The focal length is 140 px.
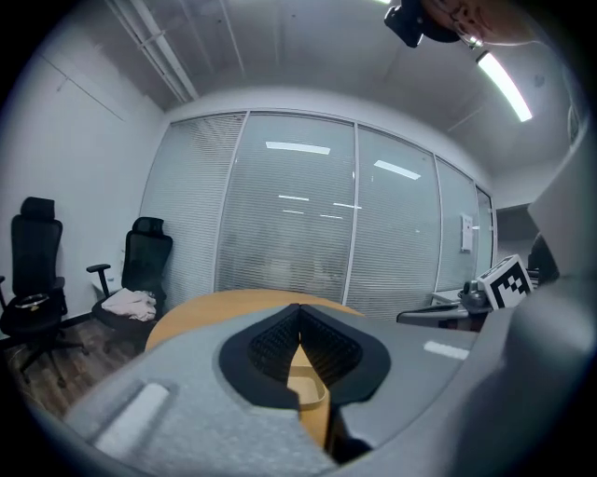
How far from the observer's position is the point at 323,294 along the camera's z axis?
1088 mm

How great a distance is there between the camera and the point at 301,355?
37.0 centimetres

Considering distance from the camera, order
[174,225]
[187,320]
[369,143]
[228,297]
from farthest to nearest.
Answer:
1. [369,143]
2. [174,225]
3. [228,297]
4. [187,320]

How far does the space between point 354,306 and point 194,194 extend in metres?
1.745

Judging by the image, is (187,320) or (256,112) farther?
(256,112)

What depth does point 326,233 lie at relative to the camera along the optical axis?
43.76 inches

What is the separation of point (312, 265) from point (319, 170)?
80.3 cm

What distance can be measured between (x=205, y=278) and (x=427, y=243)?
2144mm

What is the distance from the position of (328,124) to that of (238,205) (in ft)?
3.861

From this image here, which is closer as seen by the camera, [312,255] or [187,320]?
[187,320]

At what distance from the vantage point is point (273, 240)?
1.096 meters

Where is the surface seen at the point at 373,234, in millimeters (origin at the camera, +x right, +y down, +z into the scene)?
(646, -19, 1122)

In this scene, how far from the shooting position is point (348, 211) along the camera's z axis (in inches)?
44.28

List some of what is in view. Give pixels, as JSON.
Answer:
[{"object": "container", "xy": [308, 387]}]

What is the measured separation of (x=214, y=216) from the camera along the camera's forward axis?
3.563 feet

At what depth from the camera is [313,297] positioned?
0.970 metres

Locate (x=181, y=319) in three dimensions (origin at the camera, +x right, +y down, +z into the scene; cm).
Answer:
(-47.4, 33.7, 42.5)

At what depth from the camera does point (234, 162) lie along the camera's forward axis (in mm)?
1108
